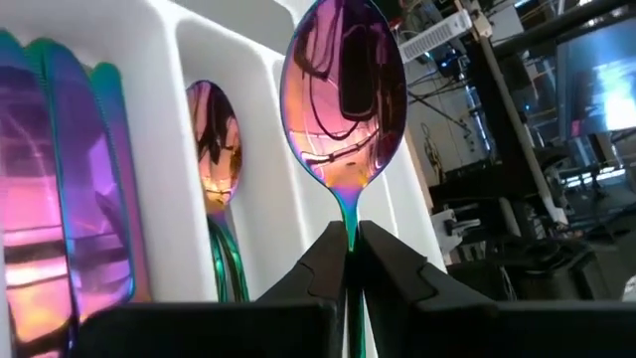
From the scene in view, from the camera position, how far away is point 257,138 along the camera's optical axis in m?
0.18

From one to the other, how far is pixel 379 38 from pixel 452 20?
307.2cm

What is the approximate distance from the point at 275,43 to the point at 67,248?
0.726ft

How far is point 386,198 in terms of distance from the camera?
261 mm

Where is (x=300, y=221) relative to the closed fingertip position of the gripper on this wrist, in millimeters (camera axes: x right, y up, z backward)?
(-21, -2, -62)

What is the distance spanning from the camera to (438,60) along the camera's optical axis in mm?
3823

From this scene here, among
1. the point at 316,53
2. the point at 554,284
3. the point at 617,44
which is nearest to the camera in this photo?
the point at 316,53

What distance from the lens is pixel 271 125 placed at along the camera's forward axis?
183 millimetres

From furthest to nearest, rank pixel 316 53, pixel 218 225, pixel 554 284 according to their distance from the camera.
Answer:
pixel 554 284, pixel 218 225, pixel 316 53

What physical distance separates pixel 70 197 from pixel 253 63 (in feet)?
0.38

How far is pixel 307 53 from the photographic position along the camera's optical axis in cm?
9.8

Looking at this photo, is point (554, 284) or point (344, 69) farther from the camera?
point (554, 284)

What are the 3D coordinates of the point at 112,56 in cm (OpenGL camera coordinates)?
(-9.2, 5.6, -14.2)

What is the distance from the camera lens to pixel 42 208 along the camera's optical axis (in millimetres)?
106

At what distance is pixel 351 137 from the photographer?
0.326 feet

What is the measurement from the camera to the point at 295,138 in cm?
9.9

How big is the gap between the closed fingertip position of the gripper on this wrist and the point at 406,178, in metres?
0.20

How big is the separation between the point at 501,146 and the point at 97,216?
0.84m

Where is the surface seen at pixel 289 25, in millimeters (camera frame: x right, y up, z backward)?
(-29, 146, -300)

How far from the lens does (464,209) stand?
31.46 inches

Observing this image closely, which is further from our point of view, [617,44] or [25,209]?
[617,44]

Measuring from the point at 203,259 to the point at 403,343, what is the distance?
0.287 ft

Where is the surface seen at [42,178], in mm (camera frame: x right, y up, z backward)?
(-95, 1, -108)

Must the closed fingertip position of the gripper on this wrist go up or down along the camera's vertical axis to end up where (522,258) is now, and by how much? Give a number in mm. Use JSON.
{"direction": "down", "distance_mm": 51}

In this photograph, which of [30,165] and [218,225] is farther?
[218,225]

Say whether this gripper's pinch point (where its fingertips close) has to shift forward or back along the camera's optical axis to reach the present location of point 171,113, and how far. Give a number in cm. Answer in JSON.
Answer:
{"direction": "forward", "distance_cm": 2.3}

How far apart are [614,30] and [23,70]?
97.3 centimetres
